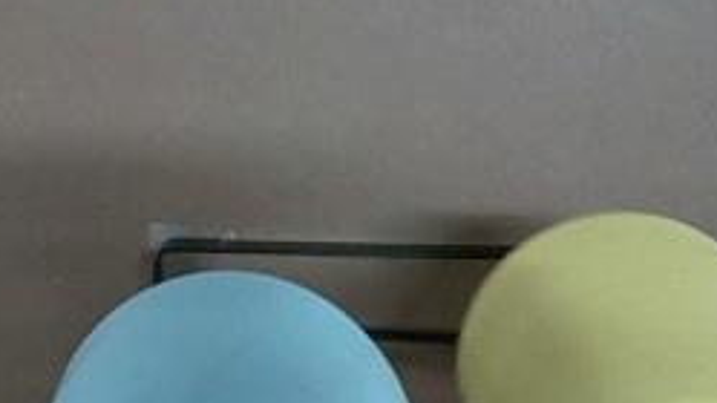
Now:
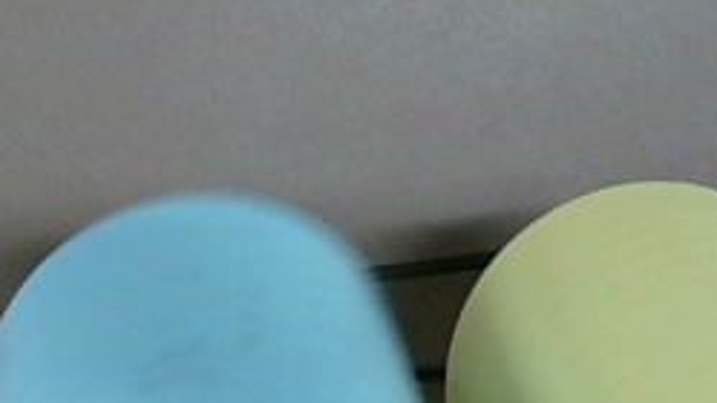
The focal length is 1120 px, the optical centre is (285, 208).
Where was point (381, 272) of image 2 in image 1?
[426, 249]
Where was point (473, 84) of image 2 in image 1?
[526, 107]
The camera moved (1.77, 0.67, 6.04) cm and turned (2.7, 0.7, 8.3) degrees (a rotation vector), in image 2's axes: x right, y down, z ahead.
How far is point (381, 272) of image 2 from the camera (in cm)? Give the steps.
Same point in image 1: (426, 249)
Lens distortion: small
Without the rotation = (426, 249) rotated by (-2.7, -0.7, -8.3) degrees = (421, 282)
Parallax in x = 421 - 381 = 40 px
Pixels from centre = 421 - 285 = 136 px
Depth = (focal length * move right - pixels from centre * move ahead) / parallax = (1120 * 1.77 - 136 * 6.04) / 40 = (1982.4 - 821.44) / 40 = 1160.96 / 40 = 29.0 cm
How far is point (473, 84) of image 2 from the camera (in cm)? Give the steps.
Same point in image 1: (526, 107)
Lens distortion: small
Without the rotation = (526, 107) rotated by (-2.7, -0.7, -8.3) degrees = (498, 128)
Parallax in y = 128 - 84 = 44 px
Pixels from centre = 128 - 208 = -80 px
Depth = (focal length * move down - pixels from centre * move ahead) / parallax = (1120 * 0.67 - (-80) * 6.04) / 44 = (750.4 - (-483.2)) / 44 = 1233.6 / 44 = 28.0 cm
